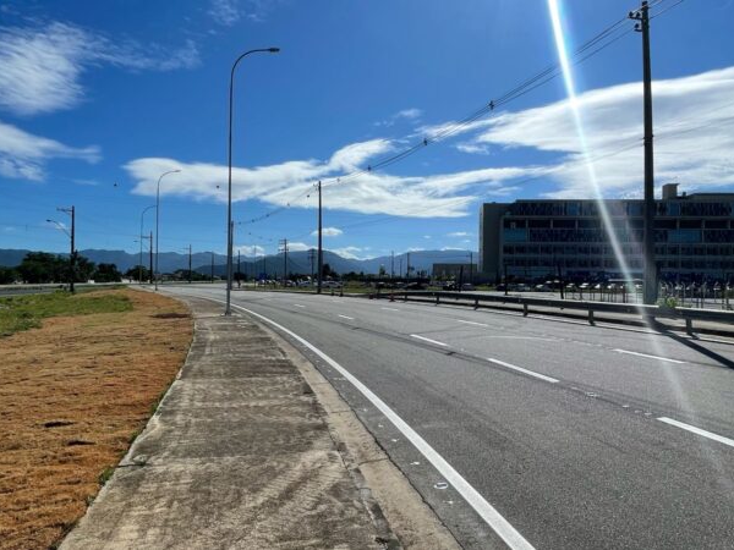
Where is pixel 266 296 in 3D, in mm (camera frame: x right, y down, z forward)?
(-8930, 1922, 57161)

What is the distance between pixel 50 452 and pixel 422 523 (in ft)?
12.1

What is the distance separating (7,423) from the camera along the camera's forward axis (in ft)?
24.2

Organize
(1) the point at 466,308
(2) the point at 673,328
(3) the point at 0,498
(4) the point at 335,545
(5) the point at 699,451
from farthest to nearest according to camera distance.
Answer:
(1) the point at 466,308 → (2) the point at 673,328 → (5) the point at 699,451 → (3) the point at 0,498 → (4) the point at 335,545

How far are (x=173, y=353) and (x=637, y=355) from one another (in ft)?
32.0

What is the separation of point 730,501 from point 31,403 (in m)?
8.10

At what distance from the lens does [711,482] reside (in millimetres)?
4786

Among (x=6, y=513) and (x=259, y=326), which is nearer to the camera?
(x=6, y=513)

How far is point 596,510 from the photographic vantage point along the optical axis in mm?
4324

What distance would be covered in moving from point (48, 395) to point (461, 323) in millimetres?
14572

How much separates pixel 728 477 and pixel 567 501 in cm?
147

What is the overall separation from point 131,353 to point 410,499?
10839mm

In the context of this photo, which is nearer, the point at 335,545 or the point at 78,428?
the point at 335,545

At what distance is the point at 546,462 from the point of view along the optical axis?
544 cm

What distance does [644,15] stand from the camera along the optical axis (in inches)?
878

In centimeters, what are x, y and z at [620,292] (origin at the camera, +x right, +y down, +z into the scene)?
(2598, 183, 6334)

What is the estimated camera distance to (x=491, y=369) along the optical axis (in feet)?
35.3

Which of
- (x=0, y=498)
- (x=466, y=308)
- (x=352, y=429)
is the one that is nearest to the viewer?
(x=0, y=498)

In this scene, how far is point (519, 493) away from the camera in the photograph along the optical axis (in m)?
4.74

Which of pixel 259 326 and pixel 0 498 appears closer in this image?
pixel 0 498

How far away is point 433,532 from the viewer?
4144mm

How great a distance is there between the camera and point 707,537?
3.83 meters

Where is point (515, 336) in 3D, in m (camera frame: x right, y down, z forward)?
(3.93, 1.64, 16.53)
